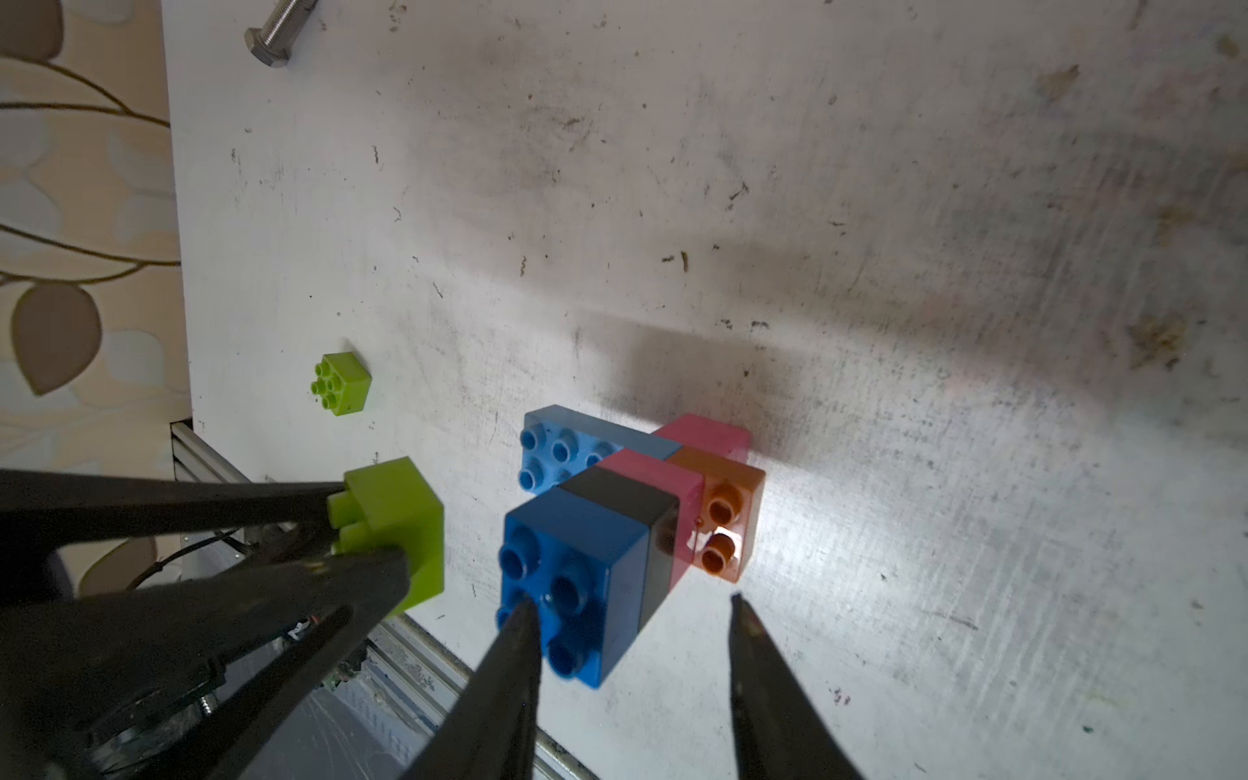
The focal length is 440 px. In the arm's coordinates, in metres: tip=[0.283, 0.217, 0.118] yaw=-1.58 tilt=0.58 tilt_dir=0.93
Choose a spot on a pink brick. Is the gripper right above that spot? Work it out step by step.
Pink brick: pixel (704, 434)
Spot straight below the gripper: (712, 529)
Error right in the picture ≈ -0.018 m
Error up in the picture ≈ 0.018 m
Picture right, in the arm's axes = (cos(yaw), sin(yaw)) = (cos(-1.58), sin(-1.58)) = (-0.009, -1.000)
Picture up, in the arm's axes = (-sin(yaw), cos(yaw)) = (1.000, -0.009)
Move = error right × picture right + error up × picture up = -0.018 × (-0.009, -1.000) + 0.018 × (1.000, -0.009) = (0.018, 0.018) m
New position = tip + move = (0.283, 0.217) + (0.018, 0.018) = (0.301, 0.235) m
Length of the move = √(0.018² + 0.018²) = 0.025 m
Lined up (within 0.02 m)? 0.025 ≥ 0.02, so no
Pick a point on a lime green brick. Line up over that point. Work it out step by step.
Lime green brick: pixel (340, 388)
Spot straight below the gripper: (712, 529)
Error right in the picture ≈ -0.286 m
Error up in the picture ≈ 0.015 m
Picture right, in the arm's axes = (cos(yaw), sin(yaw)) = (cos(-1.58), sin(-1.58)) = (-0.009, -1.000)
Picture up, in the arm's axes = (-sin(yaw), cos(yaw)) = (1.000, -0.009)
Move = error right × picture right + error up × picture up = -0.286 × (-0.009, -1.000) + 0.015 × (1.000, -0.009) = (0.018, 0.286) m
New position = tip + move = (0.283, 0.217) + (0.018, 0.286) = (0.301, 0.503) m
Length of the move = √(0.018² + 0.286²) = 0.287 m
Lined up to begin with (within 0.02 m)? 0.287 ≥ 0.02, so no
